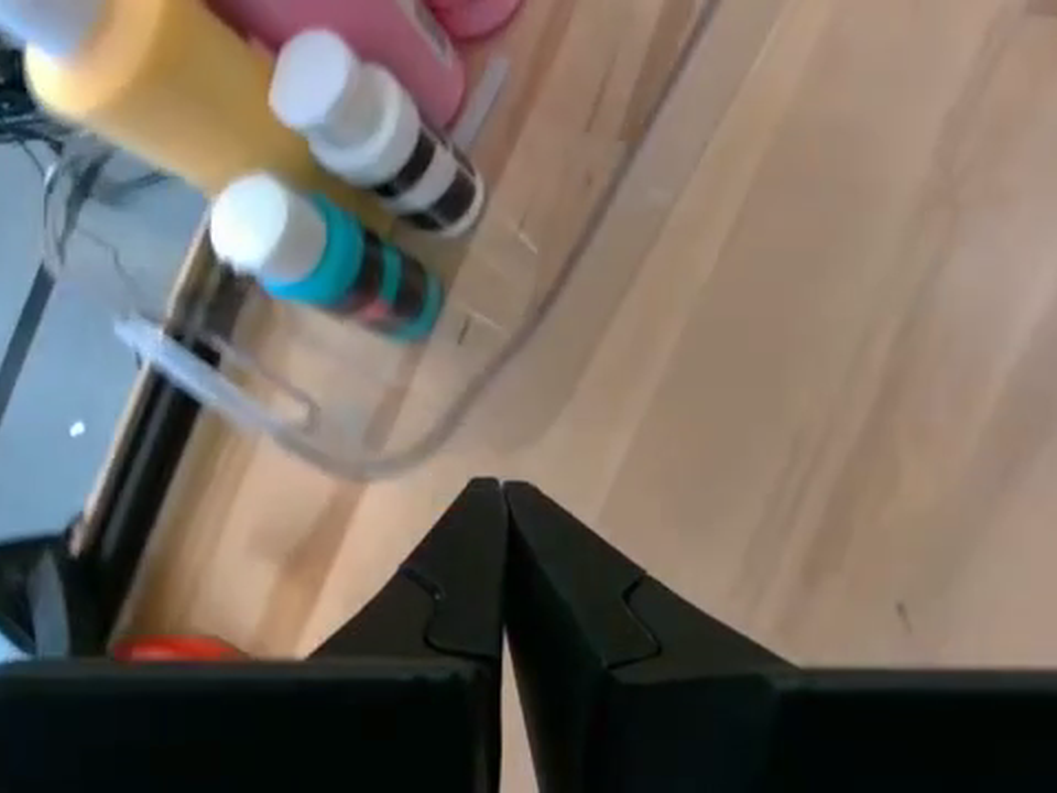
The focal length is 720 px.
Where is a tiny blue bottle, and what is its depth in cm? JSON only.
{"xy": [287, 239], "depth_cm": 19.9}
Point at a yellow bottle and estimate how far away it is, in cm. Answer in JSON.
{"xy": [139, 67], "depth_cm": 17.7}
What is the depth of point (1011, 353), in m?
0.21
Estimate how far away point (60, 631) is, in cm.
30.7
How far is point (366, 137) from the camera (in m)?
0.21
